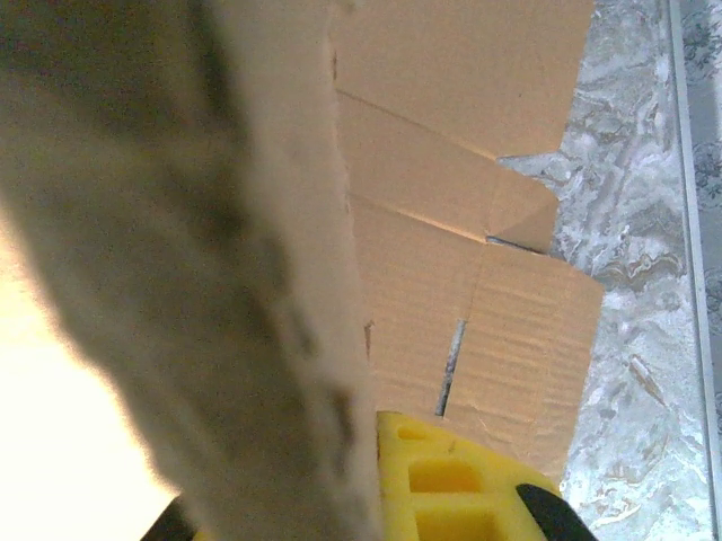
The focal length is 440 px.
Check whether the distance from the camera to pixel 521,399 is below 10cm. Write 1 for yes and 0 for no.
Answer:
0
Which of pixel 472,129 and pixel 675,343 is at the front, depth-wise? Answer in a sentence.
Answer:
Pixel 472,129 is in front.
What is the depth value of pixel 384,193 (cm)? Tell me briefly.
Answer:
25cm from the camera.
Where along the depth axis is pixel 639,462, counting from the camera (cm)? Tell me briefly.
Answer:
Roughly 32cm.
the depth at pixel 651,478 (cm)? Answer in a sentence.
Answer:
I'd estimate 32cm.
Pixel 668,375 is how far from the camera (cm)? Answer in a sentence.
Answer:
It's about 33cm away.
